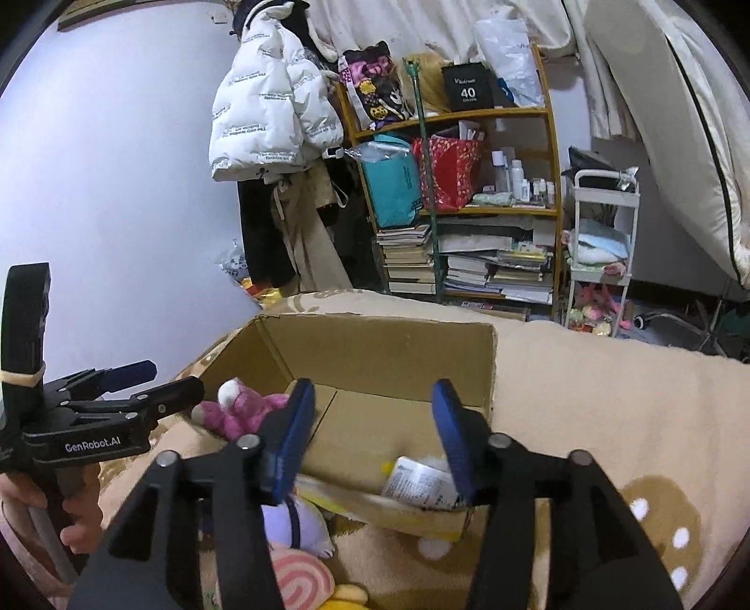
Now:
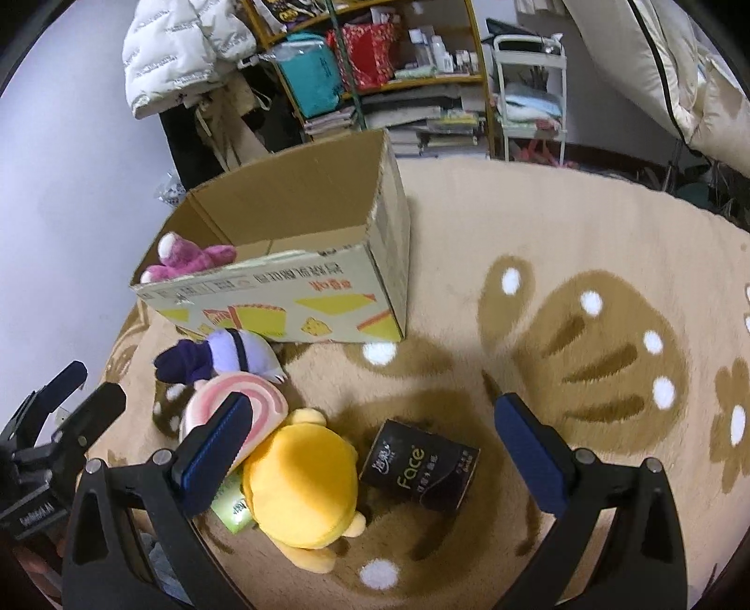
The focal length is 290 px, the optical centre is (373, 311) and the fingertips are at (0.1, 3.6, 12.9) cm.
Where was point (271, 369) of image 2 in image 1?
[321, 542]
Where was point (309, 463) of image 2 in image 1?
out of view
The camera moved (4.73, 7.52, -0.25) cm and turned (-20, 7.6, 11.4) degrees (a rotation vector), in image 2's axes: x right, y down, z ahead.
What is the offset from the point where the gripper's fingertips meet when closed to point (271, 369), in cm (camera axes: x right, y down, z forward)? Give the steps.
In image 1: (321, 542)
Lens distortion: too large to triangulate
Depth by eye ≈ 22.6 cm
Right of the camera ≈ -8.5 cm
Down from the camera ≈ 4.8 cm
Offset = (right, down, depth) - fingertips = (-8.5, 4.8, 22.6) - (0.1, 3.6, 12.9) = (-8.6, 1.2, 9.7) cm
Between the fingers? no
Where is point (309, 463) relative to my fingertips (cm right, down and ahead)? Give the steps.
In image 1: out of view, so can't triangulate
Depth by eye ≈ 16.1 cm
Right of the camera ≈ -4.0 cm
Down from the camera ≈ 9.6 cm
Offset = (right, down, depth) - fingertips = (-4.0, 9.6, 16.1) - (0.1, 3.6, 12.9) = (-4.1, 6.0, 3.2) cm
Between the fingers? no
